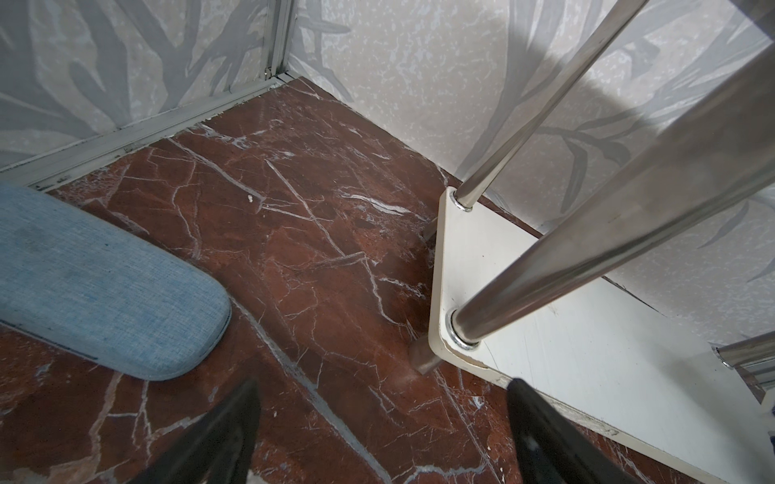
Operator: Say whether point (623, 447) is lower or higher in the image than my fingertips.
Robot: Point (623, 447) is lower in the image.
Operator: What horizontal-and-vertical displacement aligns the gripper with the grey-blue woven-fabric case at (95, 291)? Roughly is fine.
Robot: Slide 15 centimetres left and 0 centimetres up.
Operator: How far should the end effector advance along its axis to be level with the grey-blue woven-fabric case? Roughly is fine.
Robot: Close to 6 centimetres.
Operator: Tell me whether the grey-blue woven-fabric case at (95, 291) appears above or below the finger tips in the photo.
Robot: In the photo, the grey-blue woven-fabric case at (95, 291) is above the finger tips.
